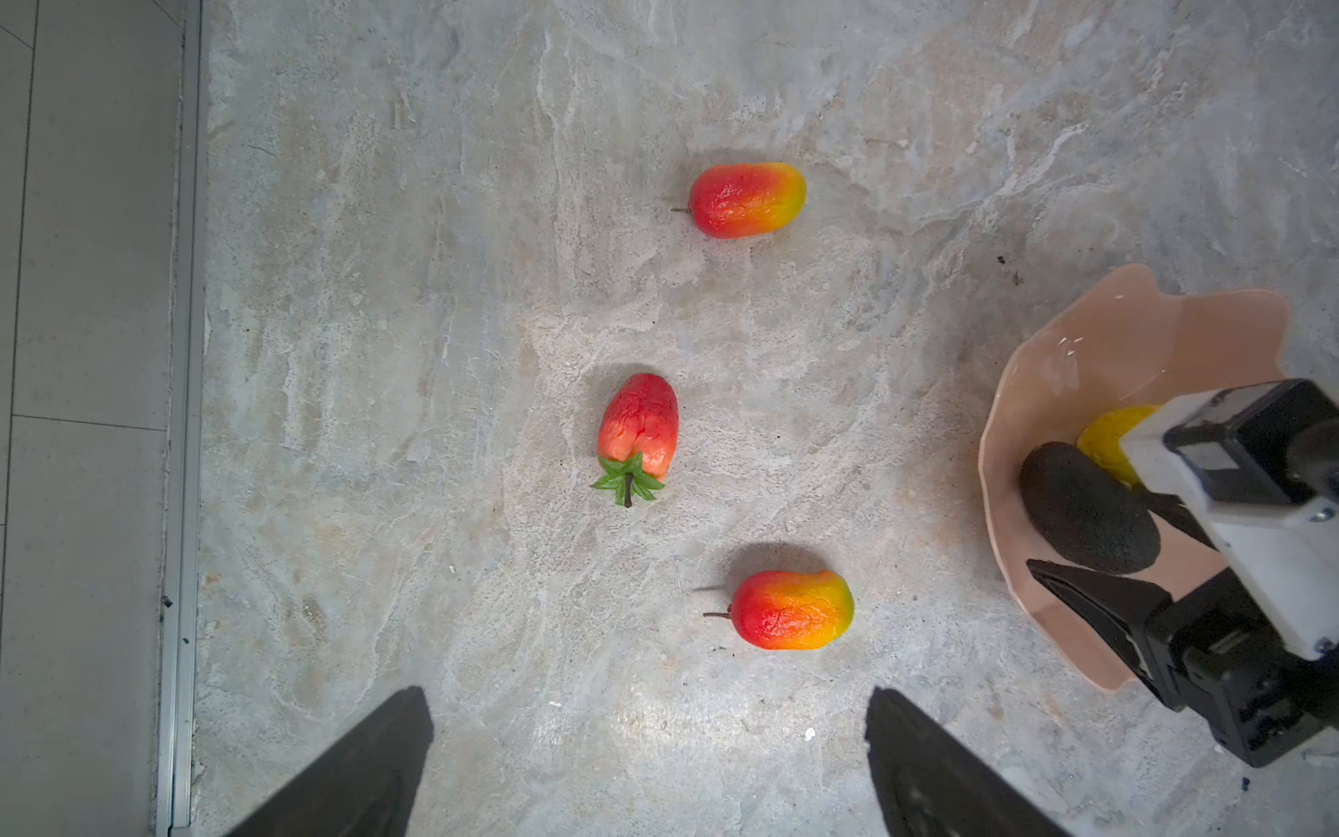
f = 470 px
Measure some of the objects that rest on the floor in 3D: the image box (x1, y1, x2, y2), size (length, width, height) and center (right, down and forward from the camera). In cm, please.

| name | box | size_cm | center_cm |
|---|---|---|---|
| red strawberry | [592, 374, 679, 507] | [7.8, 4.7, 4.3] | [-2.0, 1.3, 30.7] |
| red yellow mango | [728, 571, 854, 650] | [7.9, 4.2, 2.7] | [7.9, 11.8, 31.4] |
| red yellow mango | [688, 163, 806, 239] | [7.4, 3.9, 3.8] | [5.2, -13.6, 33.2] |

